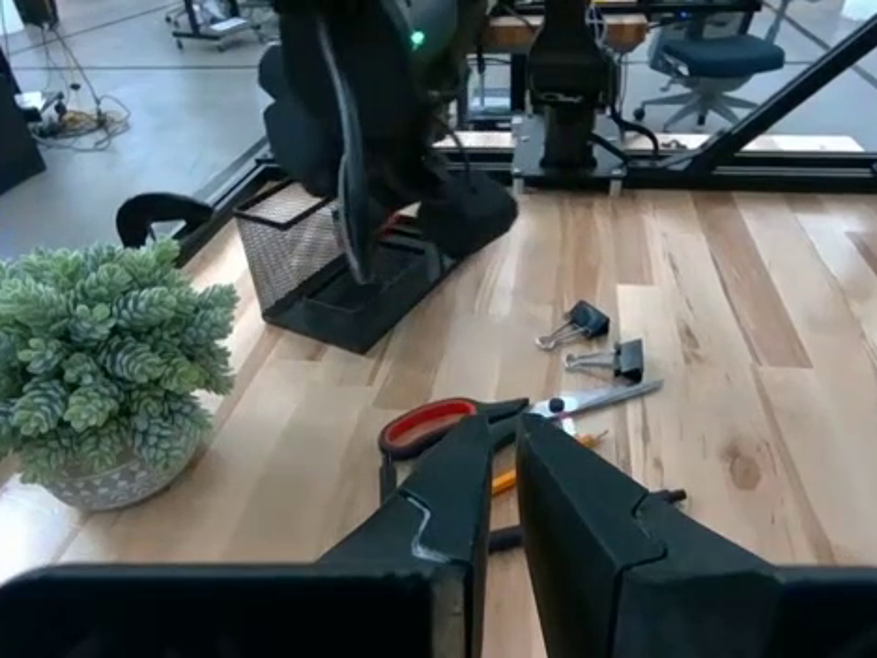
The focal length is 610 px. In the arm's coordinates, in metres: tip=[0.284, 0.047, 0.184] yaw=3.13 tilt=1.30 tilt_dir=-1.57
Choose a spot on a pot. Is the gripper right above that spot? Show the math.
Pot: pixel (79, 374)
Going straight down, the gripper lands: below the picture
Offset right in the picture ≈ -0.200 m
Offset up in the picture ≈ 0.151 m
Picture right, in the arm's axes = (cos(yaw), sin(yaw)) = (cos(3.13), sin(3.13)) = (-1.000, 0.012)
Picture up, in the arm's axes = (-sin(yaw), cos(yaw)) = (-0.012, -1.000)
Move = offset right × picture right + offset up × picture up = -0.200 × (-1.000, 0.012) + 0.151 × (-0.012, -1.000) = (0.198, -0.153) m
Goal = tip + move = (0.284, 0.047) + (0.198, -0.153) = (0.482, -0.106) m
Length of the move = √(0.198² + (-0.153)²) = 0.250 m
Lined up (within 0.02 m)? 0.250 ≥ 0.02, so no
